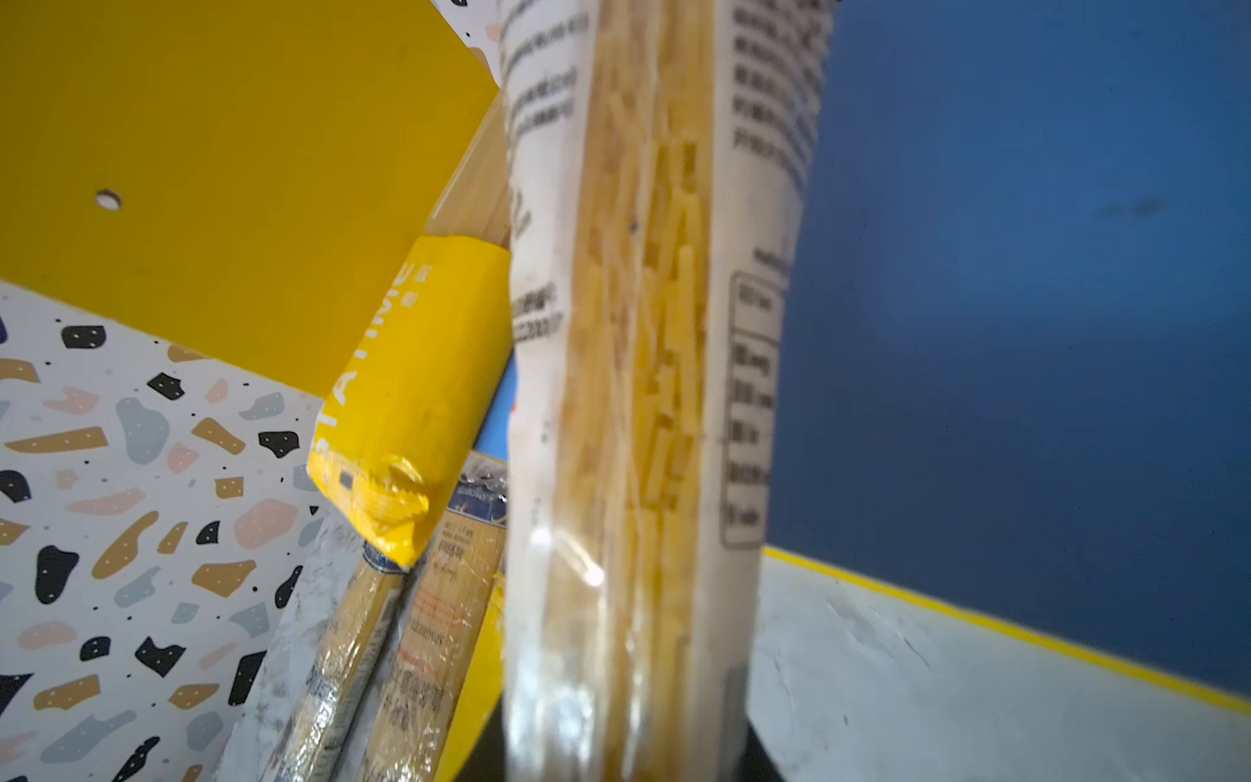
Prompt: 40 mm of clearance, enough for the yellow-ended packet located at <406, 405>? Answer in JSON.
Response: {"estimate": false}

